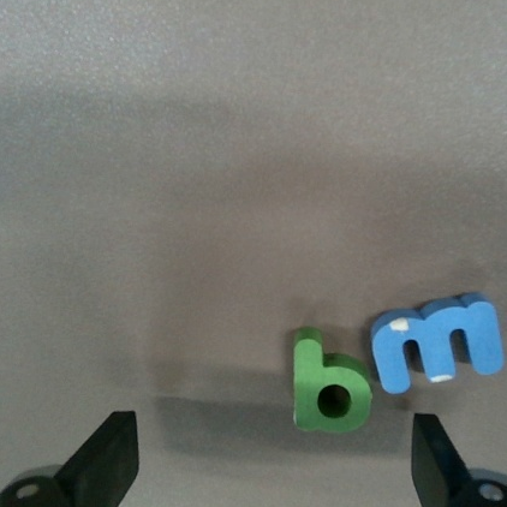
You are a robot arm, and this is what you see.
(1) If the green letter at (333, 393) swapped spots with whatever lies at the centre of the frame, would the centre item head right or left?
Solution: right
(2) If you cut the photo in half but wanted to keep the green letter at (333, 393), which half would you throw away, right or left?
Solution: left
